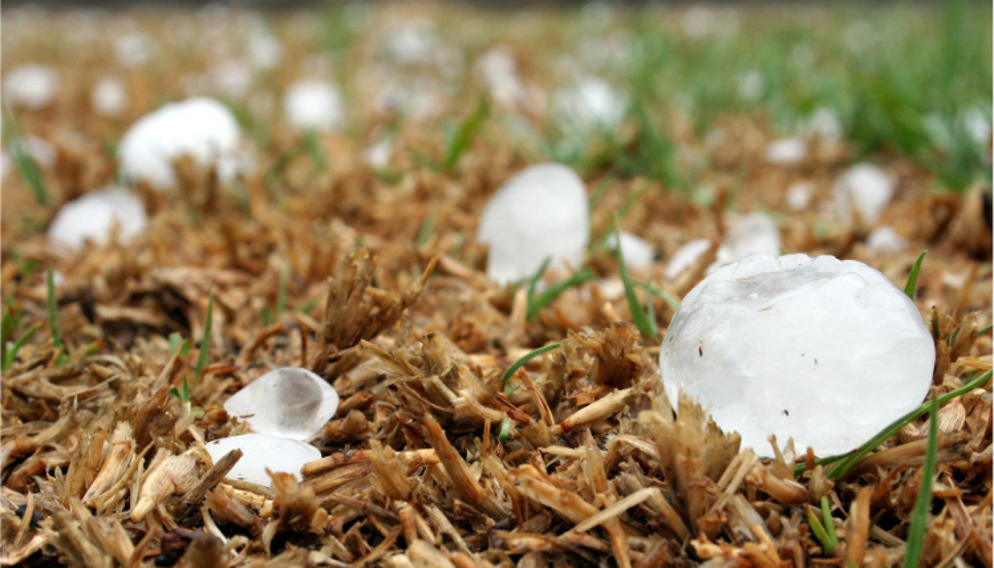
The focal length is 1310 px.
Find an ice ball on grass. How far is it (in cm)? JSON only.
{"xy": [798, 351], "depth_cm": 19.6}
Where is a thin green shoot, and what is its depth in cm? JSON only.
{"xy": [632, 296], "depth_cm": 24.4}
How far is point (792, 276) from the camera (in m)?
0.202
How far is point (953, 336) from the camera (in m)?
0.226
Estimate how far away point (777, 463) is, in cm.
19.6
